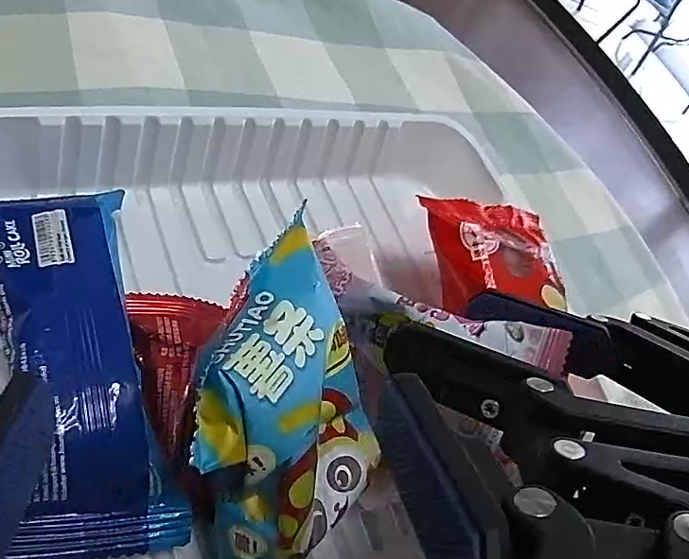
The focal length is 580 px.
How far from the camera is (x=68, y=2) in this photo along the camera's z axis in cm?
26.1

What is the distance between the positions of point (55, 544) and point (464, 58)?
442 mm

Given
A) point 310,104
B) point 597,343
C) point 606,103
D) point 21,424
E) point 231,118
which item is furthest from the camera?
point 606,103

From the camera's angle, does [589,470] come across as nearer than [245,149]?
Yes

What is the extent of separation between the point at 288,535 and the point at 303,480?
0.018 meters

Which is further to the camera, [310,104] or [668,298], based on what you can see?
[668,298]

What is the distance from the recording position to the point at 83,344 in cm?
15.4

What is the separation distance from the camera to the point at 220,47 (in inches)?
11.86

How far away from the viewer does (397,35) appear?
1.342ft

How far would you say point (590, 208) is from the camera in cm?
43.4

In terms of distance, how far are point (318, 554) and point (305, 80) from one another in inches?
9.91

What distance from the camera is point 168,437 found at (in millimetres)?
169

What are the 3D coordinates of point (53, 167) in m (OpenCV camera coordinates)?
(-0.112, -0.043, 0.204)

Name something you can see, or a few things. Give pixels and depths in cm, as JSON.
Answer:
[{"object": "dark-blue roll-cake wrapper", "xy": [72, 347], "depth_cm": 15.1}, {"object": "light-blue crisp packet", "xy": [280, 385], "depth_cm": 14.1}]

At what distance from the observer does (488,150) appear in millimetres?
392

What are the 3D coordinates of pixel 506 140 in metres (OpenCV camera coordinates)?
(0.124, -0.099, 0.415)

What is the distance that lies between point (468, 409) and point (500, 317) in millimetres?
60

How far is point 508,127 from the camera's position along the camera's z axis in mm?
428
